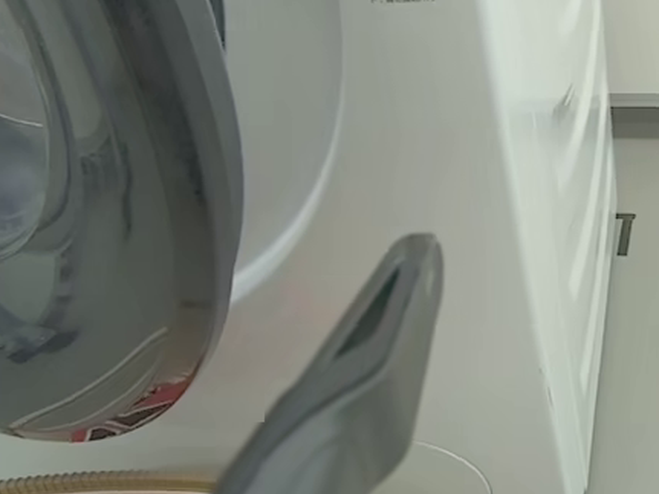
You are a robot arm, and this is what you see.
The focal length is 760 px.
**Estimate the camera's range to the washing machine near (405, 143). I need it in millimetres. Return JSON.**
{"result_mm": 337}

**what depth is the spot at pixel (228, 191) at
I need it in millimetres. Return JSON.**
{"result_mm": 266}

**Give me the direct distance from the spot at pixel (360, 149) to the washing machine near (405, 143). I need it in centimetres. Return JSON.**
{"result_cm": 2.2}

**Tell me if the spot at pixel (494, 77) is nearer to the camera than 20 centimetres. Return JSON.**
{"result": false}

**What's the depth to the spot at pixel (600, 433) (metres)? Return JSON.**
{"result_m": 0.585}

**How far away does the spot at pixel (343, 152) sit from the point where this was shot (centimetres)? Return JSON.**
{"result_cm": 35.2}

